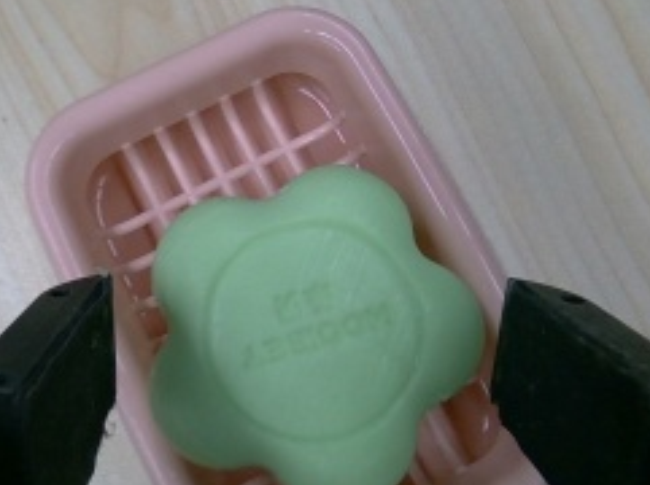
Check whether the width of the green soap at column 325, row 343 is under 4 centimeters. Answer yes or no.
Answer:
No.
